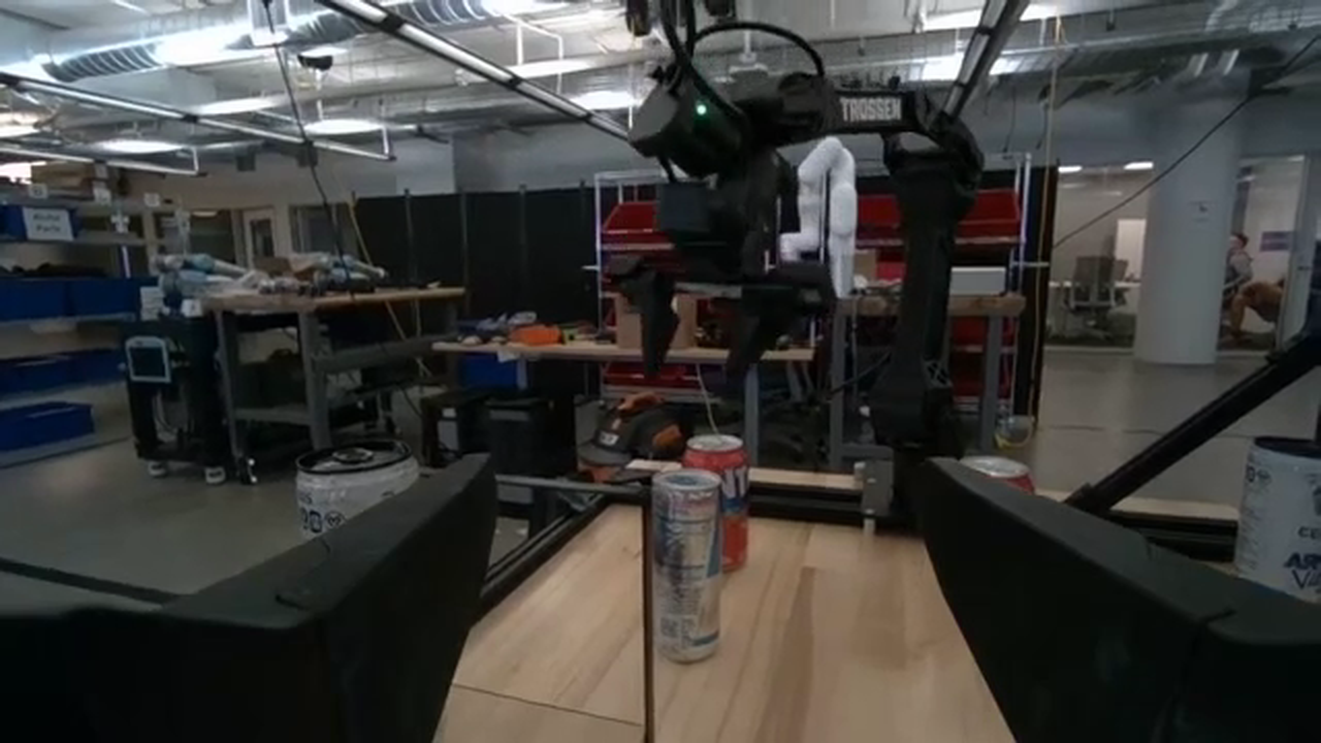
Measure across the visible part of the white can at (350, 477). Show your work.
Physical size ~ 5.5 cm
Edge pixels: (299, 501), (409, 451)
Size in pixels = sqrt((409 - 299)**2 + (501 - 451)**2) = 121 px
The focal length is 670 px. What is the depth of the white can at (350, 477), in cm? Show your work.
Distance from the camera = focal length * physical size / size in pixels = 670 * 5.5 / 121 = 30.5 cm
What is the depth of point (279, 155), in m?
5.08
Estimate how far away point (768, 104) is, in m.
0.51
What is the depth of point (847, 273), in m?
2.53
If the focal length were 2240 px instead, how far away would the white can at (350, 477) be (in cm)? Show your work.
Distance from the camera = focal length * physical size / size in pixels = 2240 * 5.5 / 121 = 101.8 cm
